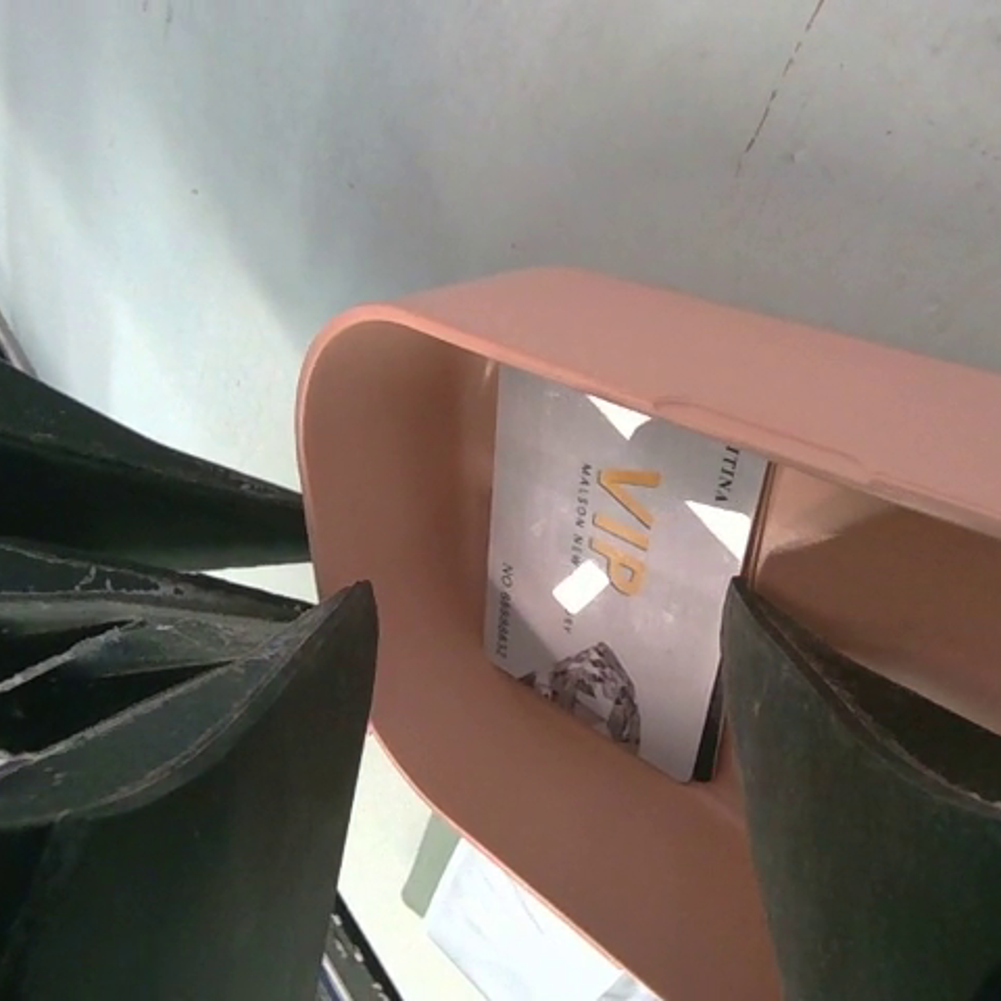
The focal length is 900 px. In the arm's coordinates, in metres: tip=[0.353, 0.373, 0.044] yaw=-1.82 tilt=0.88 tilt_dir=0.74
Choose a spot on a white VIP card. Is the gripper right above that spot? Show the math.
White VIP card: pixel (624, 495)
Spot straight below the gripper: (627, 559)
Error right in the picture ≈ -0.001 m
Error up in the picture ≈ 0.013 m
Picture right, in the arm's axes = (cos(yaw), sin(yaw)) = (cos(-1.82), sin(-1.82)) = (-0.247, -0.969)
Picture up, in the arm's axes = (-sin(yaw), cos(yaw)) = (0.969, -0.247)
Move = error right × picture right + error up × picture up = -0.001 × (-0.247, -0.969) + 0.013 × (0.969, -0.247) = (0.013, -0.002) m
Goal = tip + move = (0.353, 0.373) + (0.013, -0.002) = (0.366, 0.371) m
Length of the move = √(0.013² + (-0.002)²) = 0.013 m
Lined up (within 0.02 m)? 0.013 < 0.02, so yes
